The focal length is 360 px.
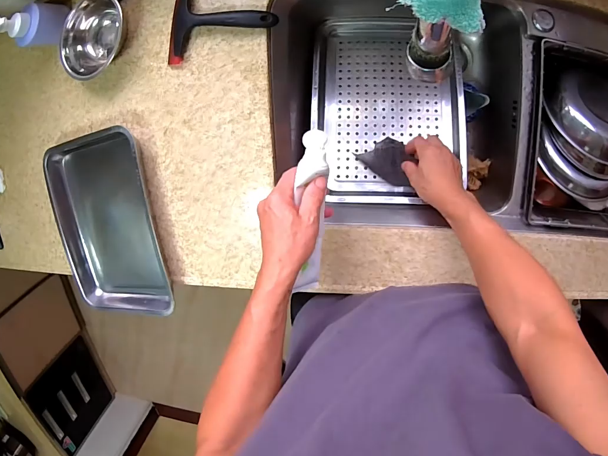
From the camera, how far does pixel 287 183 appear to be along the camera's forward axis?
16.64 inches

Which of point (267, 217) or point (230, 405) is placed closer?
point (230, 405)

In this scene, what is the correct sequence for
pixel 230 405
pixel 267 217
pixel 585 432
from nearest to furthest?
pixel 585 432
pixel 230 405
pixel 267 217

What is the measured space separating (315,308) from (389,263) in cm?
14.0

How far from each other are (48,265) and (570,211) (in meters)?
1.14

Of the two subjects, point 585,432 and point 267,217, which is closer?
point 585,432

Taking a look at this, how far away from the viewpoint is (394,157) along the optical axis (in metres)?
0.59

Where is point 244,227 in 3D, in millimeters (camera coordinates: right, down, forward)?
(-97, -2, 588)

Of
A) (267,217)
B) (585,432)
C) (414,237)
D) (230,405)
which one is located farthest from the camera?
(414,237)

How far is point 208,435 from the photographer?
0.35 metres

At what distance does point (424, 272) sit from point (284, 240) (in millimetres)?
264

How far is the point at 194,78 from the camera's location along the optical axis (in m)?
0.51

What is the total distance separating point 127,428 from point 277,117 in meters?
2.34

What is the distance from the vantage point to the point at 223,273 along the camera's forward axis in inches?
24.64

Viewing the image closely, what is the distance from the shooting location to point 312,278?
1.650 feet

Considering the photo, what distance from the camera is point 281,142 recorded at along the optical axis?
54.7 cm

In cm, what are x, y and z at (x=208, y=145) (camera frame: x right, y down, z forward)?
(-14.9, -12.9, 54.3)

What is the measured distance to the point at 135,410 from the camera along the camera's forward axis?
2085mm

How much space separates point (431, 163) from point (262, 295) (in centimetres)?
29.8

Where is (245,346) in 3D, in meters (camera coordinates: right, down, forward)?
(-0.067, 0.130, 0.385)

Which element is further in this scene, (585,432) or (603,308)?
(603,308)

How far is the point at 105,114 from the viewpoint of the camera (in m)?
0.56

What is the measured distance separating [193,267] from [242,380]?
31.4cm
